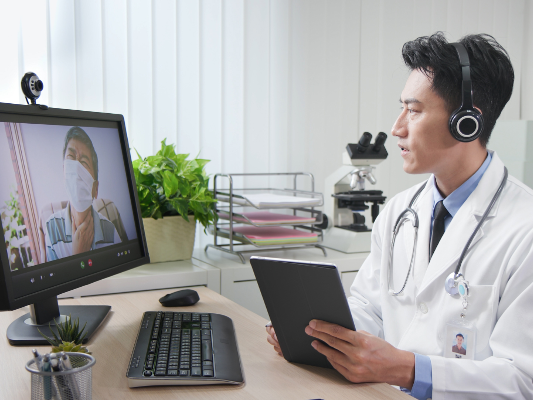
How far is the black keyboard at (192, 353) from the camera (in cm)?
95.7
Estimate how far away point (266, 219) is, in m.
1.861
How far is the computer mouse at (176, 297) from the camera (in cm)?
130.5
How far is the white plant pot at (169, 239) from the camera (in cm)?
172.3
